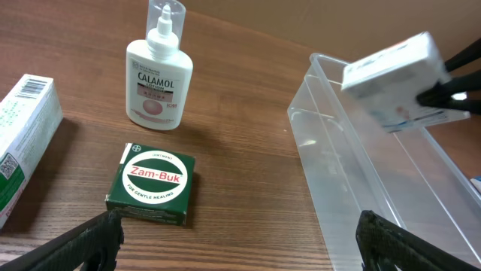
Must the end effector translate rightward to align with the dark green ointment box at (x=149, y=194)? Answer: no
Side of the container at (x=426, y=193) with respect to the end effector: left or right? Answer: right
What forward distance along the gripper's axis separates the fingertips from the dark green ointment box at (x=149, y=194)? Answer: about 0.091 m
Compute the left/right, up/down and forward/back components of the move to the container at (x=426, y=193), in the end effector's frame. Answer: 0.211 m to the right, 0.107 m down, 0.148 m forward
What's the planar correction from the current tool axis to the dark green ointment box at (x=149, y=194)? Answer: 0.077 m to the left, 0.062 m down
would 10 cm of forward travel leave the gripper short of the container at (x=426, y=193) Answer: yes
